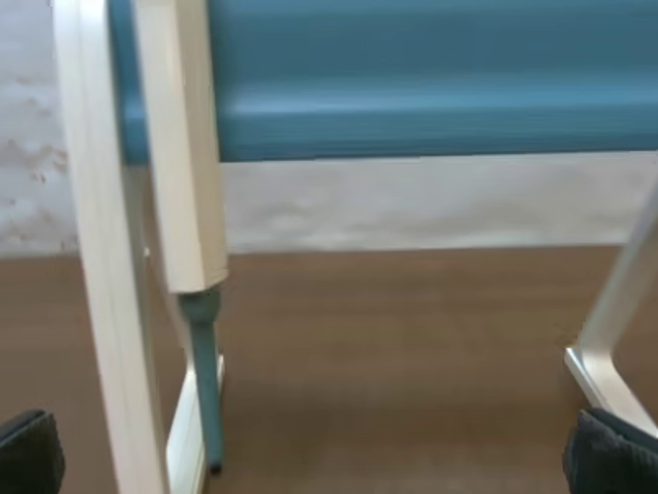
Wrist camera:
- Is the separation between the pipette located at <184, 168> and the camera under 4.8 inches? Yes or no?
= No.
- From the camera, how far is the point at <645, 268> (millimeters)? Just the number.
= 315
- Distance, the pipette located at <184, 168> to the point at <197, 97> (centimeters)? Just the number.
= 2.6
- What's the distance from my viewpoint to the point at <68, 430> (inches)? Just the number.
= 14.1
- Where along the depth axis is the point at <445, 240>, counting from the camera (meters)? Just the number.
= 0.569
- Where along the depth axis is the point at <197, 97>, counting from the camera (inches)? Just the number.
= 7.5
